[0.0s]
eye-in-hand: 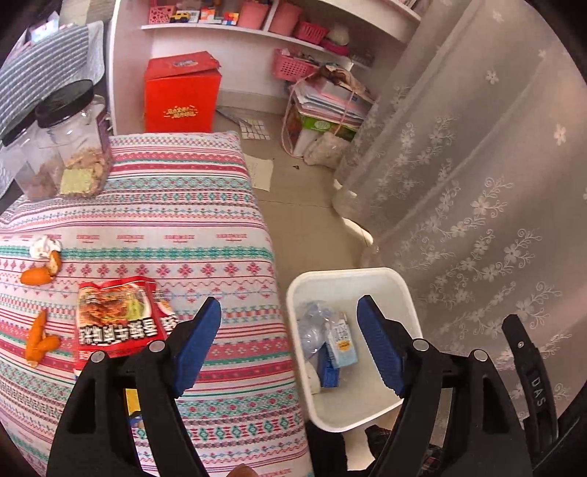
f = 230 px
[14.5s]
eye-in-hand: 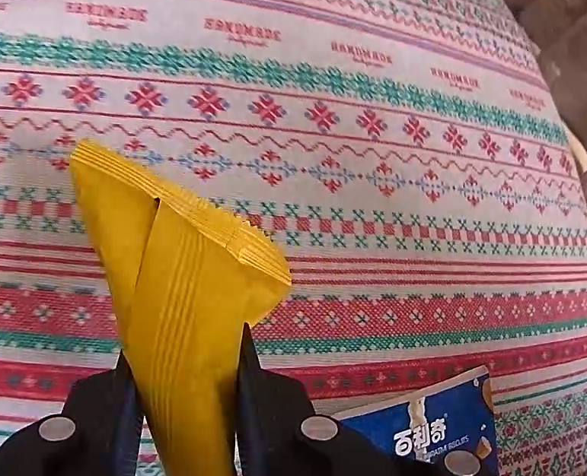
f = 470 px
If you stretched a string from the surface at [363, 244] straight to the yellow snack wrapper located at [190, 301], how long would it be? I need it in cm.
12.9 centimetres.
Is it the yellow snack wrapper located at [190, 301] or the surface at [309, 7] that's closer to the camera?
The yellow snack wrapper located at [190, 301].
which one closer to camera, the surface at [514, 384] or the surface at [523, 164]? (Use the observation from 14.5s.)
The surface at [514, 384].
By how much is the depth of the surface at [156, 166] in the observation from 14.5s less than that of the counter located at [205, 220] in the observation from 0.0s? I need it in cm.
10.8 centimetres.
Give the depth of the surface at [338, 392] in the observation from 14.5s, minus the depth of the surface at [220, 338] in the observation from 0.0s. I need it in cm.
-3.6 centimetres.
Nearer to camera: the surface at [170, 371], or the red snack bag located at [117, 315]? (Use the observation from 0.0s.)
The surface at [170, 371].
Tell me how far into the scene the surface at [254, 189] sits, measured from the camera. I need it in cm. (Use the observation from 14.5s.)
20.1 centimetres.
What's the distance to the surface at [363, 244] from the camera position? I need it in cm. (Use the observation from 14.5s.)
21.5 centimetres.
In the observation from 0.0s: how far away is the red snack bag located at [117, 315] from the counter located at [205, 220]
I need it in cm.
18.1 centimetres.
